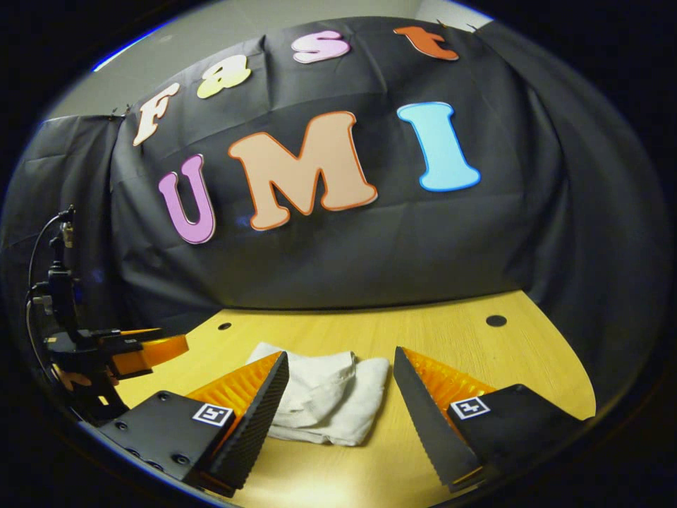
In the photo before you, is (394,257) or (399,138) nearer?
(399,138)

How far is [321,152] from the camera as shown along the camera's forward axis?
523mm

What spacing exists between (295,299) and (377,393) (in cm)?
49.1

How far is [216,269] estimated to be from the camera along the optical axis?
71.7 centimetres

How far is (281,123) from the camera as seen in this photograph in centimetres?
49.1

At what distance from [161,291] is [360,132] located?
1024 millimetres

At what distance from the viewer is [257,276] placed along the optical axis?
0.717 meters

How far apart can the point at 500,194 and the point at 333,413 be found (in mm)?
677

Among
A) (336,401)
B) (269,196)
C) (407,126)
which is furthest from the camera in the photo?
(269,196)

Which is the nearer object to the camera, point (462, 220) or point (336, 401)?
point (336, 401)

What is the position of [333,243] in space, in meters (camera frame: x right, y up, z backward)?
(-0.013, 0.033, -0.631)

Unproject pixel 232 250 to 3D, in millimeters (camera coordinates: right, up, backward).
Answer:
(-346, 16, -679)

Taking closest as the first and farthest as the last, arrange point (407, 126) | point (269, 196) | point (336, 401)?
point (336, 401)
point (407, 126)
point (269, 196)

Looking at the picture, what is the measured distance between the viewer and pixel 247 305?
79.3 centimetres

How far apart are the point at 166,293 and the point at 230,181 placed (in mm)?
654

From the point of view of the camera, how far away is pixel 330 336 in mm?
597

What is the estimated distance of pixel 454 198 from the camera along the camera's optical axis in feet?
1.680

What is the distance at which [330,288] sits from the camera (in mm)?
694

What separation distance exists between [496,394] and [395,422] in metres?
0.306

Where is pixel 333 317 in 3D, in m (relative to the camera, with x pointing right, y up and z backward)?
(-0.015, -0.232, -0.697)

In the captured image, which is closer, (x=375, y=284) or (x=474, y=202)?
(x=474, y=202)

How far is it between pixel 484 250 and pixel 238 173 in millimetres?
742

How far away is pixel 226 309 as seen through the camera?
87.9 cm
